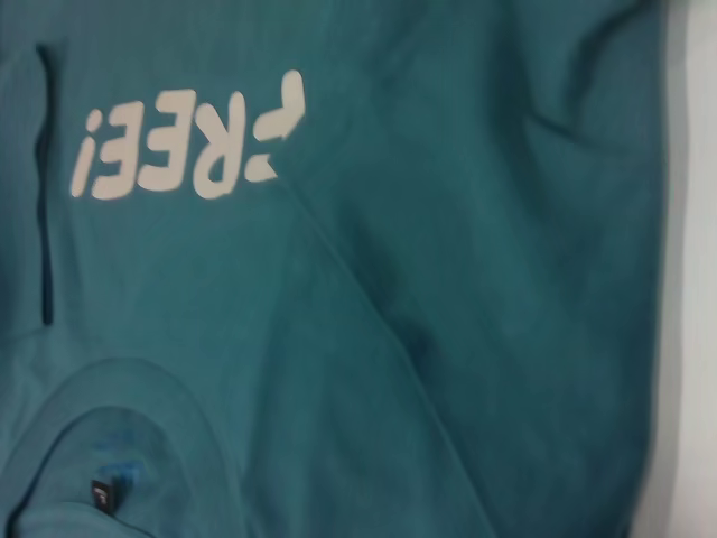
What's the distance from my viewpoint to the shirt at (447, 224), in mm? 245 mm
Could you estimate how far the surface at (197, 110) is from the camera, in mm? 343 mm
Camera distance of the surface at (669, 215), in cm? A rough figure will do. 21 cm
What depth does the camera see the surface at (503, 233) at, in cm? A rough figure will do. 23 cm
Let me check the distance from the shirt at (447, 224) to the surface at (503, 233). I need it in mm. 23 mm
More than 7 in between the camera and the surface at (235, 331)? yes
